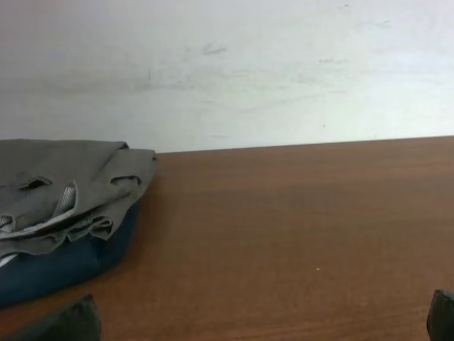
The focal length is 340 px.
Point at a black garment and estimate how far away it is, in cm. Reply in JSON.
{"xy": [33, 276], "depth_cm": 30.0}
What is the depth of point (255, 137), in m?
0.619
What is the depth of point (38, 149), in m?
0.453
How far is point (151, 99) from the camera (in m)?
0.573
